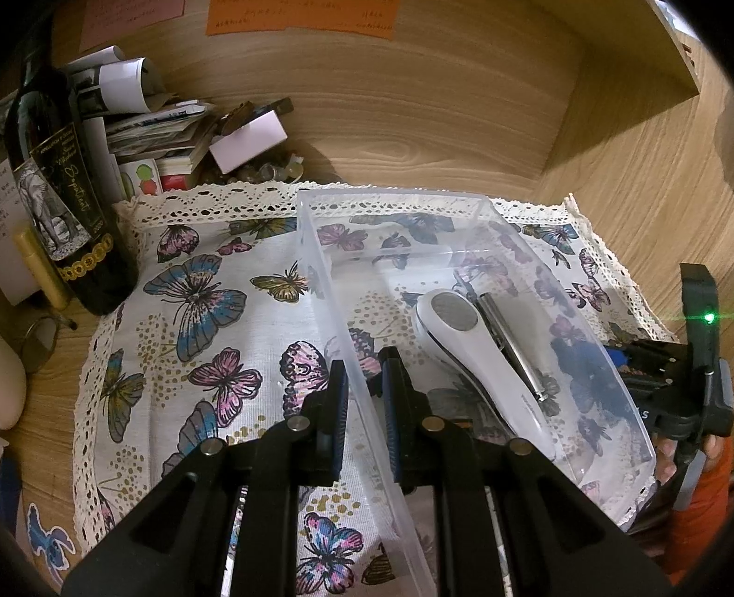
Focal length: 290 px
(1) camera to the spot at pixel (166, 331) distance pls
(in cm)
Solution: 16.8 centimeters
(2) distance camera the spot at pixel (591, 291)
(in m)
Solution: 0.286 meters
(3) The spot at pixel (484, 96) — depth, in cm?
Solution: 28.6 centimeters
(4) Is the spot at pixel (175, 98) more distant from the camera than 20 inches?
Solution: nope
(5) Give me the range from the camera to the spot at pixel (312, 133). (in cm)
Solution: 29.1 centimeters
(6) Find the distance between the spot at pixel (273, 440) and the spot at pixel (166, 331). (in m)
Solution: 0.154 meters
